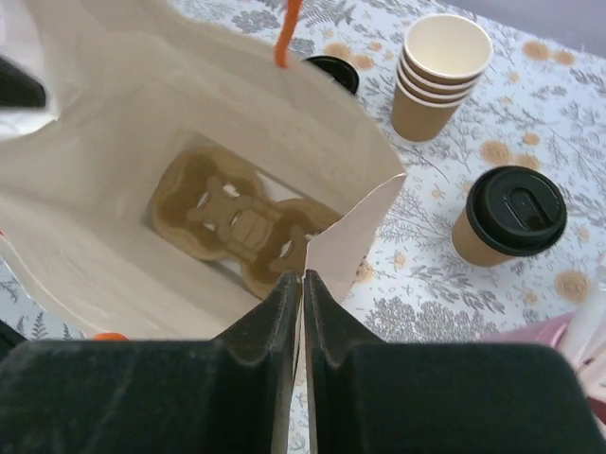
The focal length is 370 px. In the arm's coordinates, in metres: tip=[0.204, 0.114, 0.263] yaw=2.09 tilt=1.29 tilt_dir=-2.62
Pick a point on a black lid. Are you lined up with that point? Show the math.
Black lid: pixel (516, 207)
Spot straight below the gripper: (306, 349)
Error right in the image ≈ 0.189 m
Error up in the image ≈ 0.110 m
Image right, in the arm's axes = (cos(yaw), sin(yaw)) = (cos(2.09), sin(2.09)) = (-0.496, 0.868)
Image up, in the arm's axes = (-sin(yaw), cos(yaw)) = (-0.868, -0.496)
Move = error right * image right + error up * image up = 0.189 * (-0.496, 0.868) + 0.110 * (-0.868, -0.496) = (-0.189, 0.109) m
Goal = tip + move = (0.204, 0.114) + (-0.189, 0.109) = (0.015, 0.223) m
Distance to move = sqrt((-0.189)^2 + 0.109^2) = 0.218 m
Lined up (within 0.02 m)? 0.218 >= 0.02, so no
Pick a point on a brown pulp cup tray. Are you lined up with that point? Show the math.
Brown pulp cup tray: pixel (213, 221)
Spot straight below the gripper: (306, 349)
Error right in the image ≈ -0.072 m
Error up in the image ≈ 0.083 m
Image right, in the arm's axes = (cos(yaw), sin(yaw)) = (cos(2.09), sin(2.09)) = (-0.496, 0.868)
Image up, in the arm's axes = (-sin(yaw), cos(yaw)) = (-0.868, -0.496)
Move = error right * image right + error up * image up = -0.072 * (-0.496, 0.868) + 0.083 * (-0.868, -0.496) = (-0.036, -0.104) m
Goal = tip + move = (0.204, 0.114) + (-0.036, -0.104) = (0.168, 0.010) m
Distance to move = sqrt((-0.036)^2 + (-0.104)^2) = 0.110 m
Lined up (within 0.02 m)? 0.110 >= 0.02, so no
